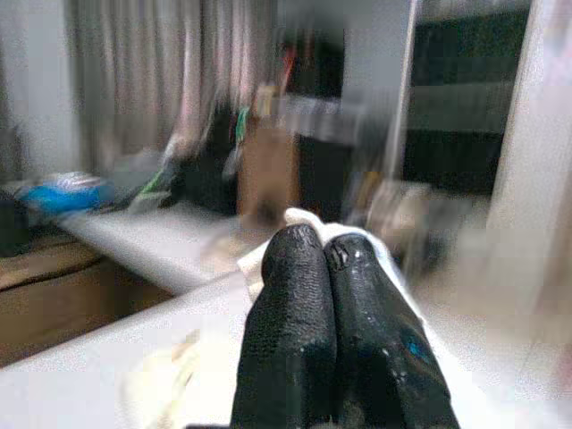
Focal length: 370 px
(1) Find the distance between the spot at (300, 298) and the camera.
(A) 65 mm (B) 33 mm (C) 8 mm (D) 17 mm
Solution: (A)
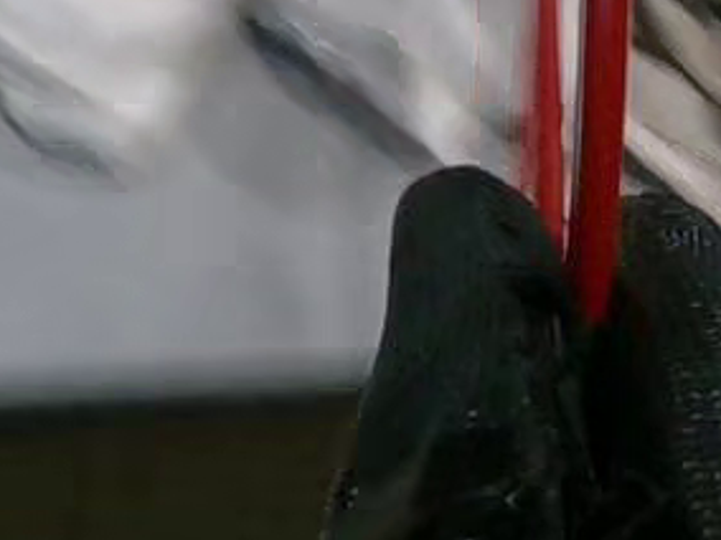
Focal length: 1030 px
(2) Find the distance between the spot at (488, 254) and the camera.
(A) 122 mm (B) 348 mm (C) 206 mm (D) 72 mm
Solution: (D)
